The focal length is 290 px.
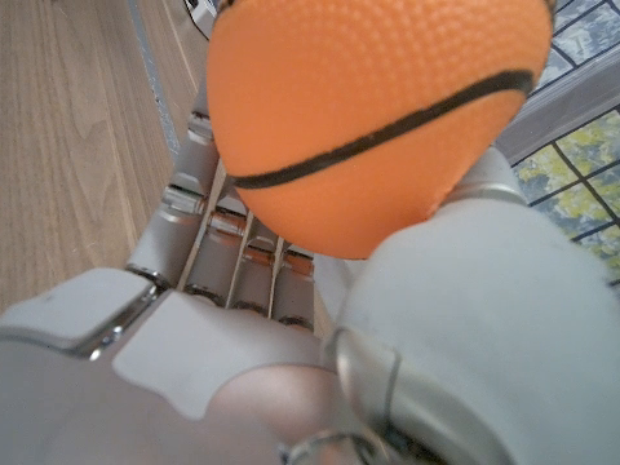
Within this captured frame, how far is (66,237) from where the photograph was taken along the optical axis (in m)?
0.153

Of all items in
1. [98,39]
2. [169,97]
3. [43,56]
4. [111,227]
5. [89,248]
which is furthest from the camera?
[169,97]

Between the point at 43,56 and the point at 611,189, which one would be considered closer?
the point at 43,56

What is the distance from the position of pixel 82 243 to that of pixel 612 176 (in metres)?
0.534

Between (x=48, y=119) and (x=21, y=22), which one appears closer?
(x=48, y=119)

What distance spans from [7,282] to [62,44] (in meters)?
0.217

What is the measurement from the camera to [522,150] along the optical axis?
0.413 m

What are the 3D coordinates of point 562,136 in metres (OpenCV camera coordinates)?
(0.310, -0.110, 0.403)

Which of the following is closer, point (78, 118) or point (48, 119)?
point (48, 119)

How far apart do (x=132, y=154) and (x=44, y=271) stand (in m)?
0.137

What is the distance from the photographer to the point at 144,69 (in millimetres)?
338

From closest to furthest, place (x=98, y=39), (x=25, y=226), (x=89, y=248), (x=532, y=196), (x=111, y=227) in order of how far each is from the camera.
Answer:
1. (x=25, y=226)
2. (x=89, y=248)
3. (x=111, y=227)
4. (x=98, y=39)
5. (x=532, y=196)

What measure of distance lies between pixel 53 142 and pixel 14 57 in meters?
0.066

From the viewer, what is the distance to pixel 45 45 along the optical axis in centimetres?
21.2

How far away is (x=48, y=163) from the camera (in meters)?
0.165

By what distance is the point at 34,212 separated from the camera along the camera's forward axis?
143 millimetres

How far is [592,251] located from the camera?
0.372m

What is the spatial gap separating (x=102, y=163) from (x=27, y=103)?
0.172 ft

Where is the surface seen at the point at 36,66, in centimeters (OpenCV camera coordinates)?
(-20.3, -11.4, 19.4)

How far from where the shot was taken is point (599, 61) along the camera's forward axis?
1.326 feet

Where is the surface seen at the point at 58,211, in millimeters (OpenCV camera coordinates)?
(-151, -12, 156)

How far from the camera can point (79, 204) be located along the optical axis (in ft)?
0.559

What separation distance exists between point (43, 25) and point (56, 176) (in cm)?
15.3
